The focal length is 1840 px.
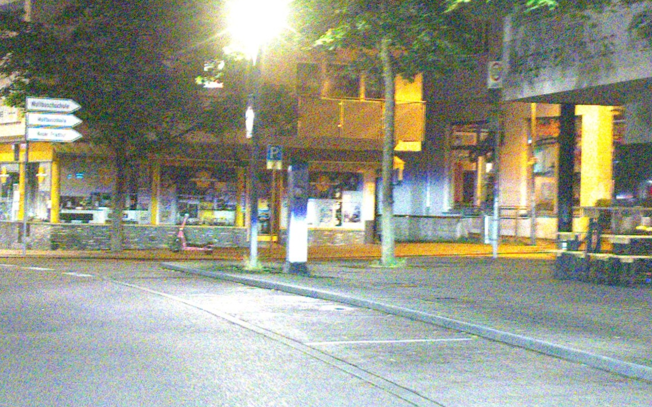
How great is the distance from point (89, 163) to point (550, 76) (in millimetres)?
21794

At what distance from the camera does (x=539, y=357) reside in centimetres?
1648

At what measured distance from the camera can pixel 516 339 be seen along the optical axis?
17462mm

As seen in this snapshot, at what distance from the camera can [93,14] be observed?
49.2 meters

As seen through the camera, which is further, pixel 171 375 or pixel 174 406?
pixel 171 375

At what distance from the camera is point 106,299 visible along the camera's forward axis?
24580mm

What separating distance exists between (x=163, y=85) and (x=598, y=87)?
673 inches

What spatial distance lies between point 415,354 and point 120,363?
8.95 feet

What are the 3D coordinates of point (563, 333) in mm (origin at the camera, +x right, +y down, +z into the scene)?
(2297, 1258, 17820)

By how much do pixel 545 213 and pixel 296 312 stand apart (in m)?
39.3

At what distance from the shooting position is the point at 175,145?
162 feet

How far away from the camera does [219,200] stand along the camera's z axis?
181ft

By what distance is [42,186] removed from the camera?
55162mm

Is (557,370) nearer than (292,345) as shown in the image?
Yes

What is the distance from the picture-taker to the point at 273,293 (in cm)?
2643

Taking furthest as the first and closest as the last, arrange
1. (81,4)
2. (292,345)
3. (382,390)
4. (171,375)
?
(81,4) > (292,345) > (171,375) > (382,390)

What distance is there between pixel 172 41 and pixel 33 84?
410cm

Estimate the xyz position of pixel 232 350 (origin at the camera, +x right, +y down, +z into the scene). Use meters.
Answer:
(-0.88, 1.37, 17.33)

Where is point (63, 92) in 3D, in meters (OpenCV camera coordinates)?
(-6.84, -2.88, 47.94)

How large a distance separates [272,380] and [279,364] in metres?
1.33

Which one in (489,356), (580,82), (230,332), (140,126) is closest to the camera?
(489,356)

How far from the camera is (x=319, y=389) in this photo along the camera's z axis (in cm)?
1397

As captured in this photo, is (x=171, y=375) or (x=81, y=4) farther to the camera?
(x=81, y=4)
